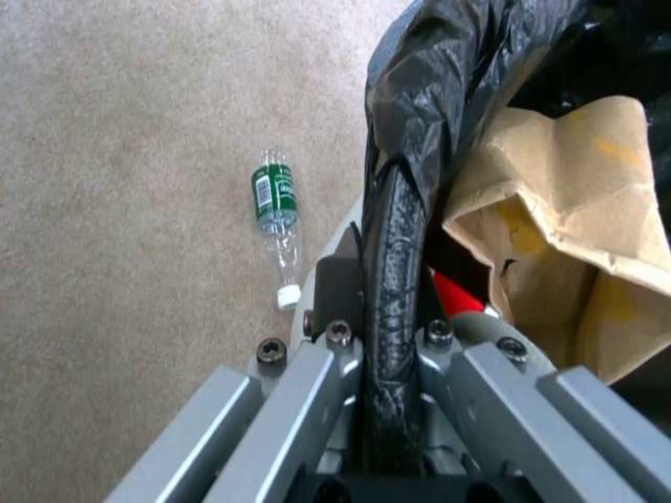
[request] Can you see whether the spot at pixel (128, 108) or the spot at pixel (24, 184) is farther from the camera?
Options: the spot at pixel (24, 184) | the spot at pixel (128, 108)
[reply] the spot at pixel (128, 108)
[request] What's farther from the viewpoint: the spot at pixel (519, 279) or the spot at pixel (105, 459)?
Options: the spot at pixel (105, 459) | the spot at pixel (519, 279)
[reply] the spot at pixel (105, 459)
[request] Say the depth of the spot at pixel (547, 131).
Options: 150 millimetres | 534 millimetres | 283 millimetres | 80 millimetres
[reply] 150 millimetres
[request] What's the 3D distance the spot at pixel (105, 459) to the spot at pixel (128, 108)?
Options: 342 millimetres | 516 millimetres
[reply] 342 millimetres
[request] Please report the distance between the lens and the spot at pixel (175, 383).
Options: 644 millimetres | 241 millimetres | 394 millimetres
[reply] 394 millimetres
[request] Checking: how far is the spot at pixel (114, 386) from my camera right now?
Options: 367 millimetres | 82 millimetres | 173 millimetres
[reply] 367 millimetres
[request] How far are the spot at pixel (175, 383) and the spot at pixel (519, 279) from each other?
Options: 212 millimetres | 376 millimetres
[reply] 376 millimetres
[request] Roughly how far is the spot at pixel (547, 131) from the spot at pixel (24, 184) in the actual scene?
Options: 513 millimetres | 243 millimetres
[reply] 513 millimetres
